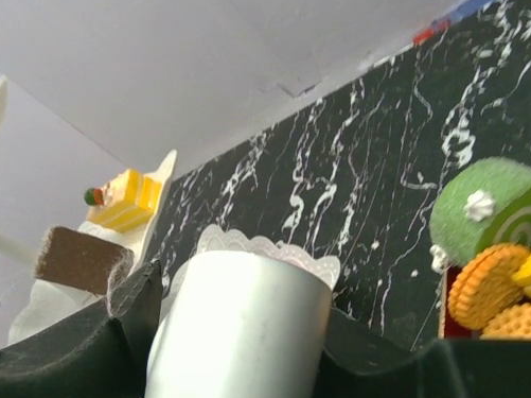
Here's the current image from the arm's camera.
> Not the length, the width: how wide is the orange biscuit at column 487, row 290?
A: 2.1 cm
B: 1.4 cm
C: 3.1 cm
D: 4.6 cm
D
